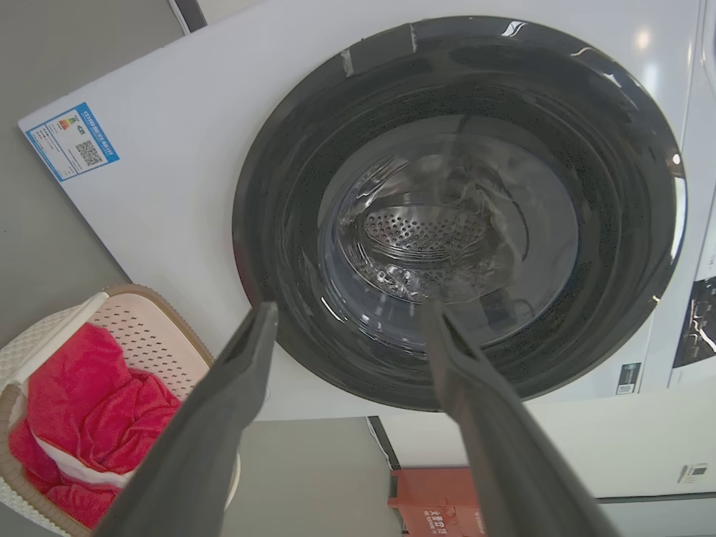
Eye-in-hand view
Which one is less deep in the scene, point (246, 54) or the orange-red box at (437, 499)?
point (246, 54)
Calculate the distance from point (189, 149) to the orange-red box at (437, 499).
1610 millimetres
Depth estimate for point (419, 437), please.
1481 millimetres
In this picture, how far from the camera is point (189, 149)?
410 millimetres
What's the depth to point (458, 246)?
468 millimetres
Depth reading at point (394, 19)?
309 millimetres
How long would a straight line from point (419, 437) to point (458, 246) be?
1243 millimetres
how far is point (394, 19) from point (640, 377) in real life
560 millimetres
